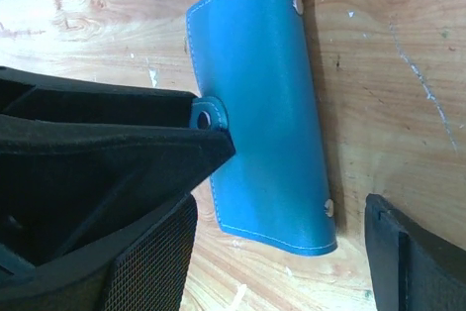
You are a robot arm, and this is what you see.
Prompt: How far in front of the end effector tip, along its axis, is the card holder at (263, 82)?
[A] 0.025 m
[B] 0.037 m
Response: B

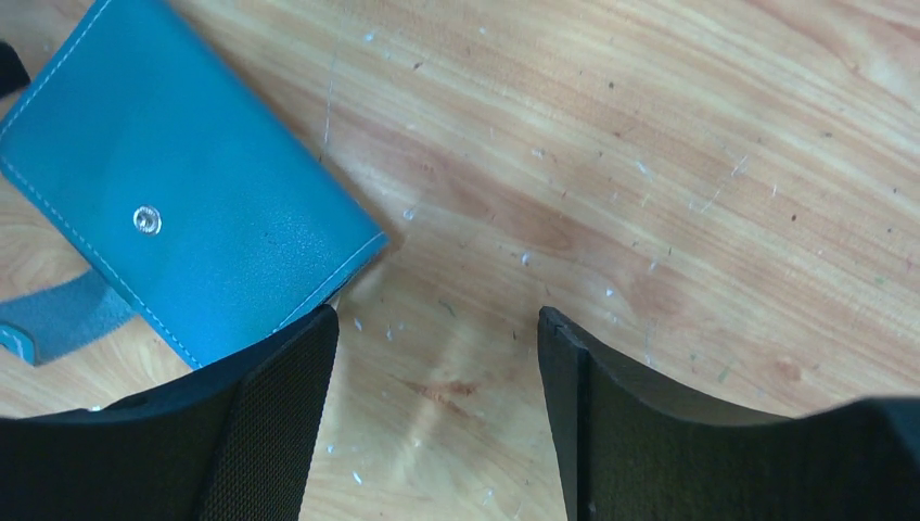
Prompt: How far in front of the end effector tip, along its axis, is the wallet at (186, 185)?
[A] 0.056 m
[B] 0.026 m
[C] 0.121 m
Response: B

